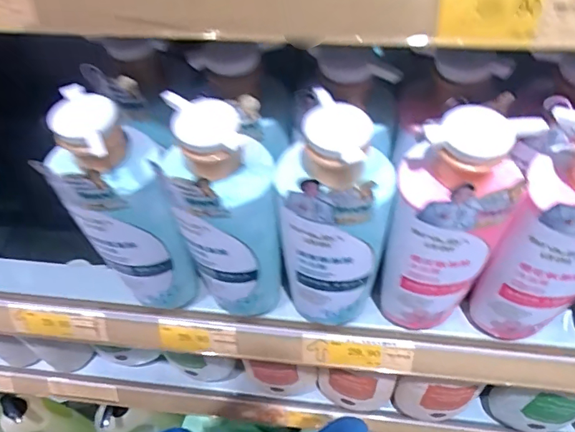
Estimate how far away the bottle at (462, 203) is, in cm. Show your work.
Endpoints: (491, 108), (394, 323)
Physical size: about 18.6 cm
Size in pixels = sqrt((491 - 394)^2 + (323 - 108)^2) = 236 px
Focal length: about 480 px
Depth = focal length * physical size / size in pixels = 480 * 18.6 / 236 = 37.8 cm
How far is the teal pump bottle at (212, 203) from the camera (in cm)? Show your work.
Endpoints: (218, 98), (234, 314)
Physical size: about 17.8 cm
Size in pixels = sqrt((234 - 218)^2 + (314 - 98)^2) = 217 px
Depth = focal length * physical size / size in pixels = 480 * 17.8 / 217 = 39.4 cm
